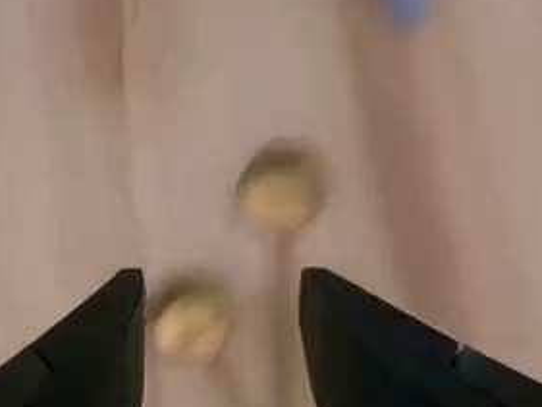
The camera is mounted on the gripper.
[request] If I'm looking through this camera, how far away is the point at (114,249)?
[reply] About 29.1 centimeters
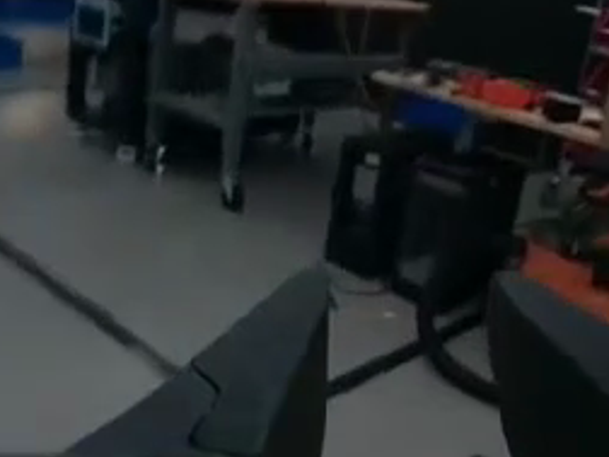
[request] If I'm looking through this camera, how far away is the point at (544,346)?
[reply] About 8.4 centimeters
